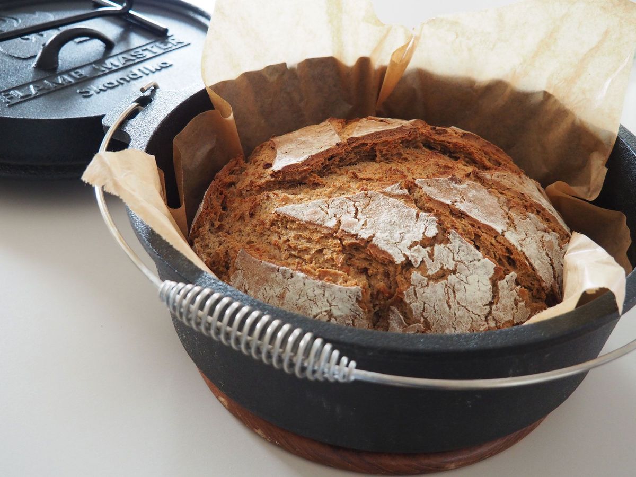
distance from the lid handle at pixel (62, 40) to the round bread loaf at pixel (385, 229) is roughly 34 cm
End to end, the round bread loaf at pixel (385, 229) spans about 22 cm.
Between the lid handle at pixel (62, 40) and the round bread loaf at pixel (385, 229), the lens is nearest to the round bread loaf.
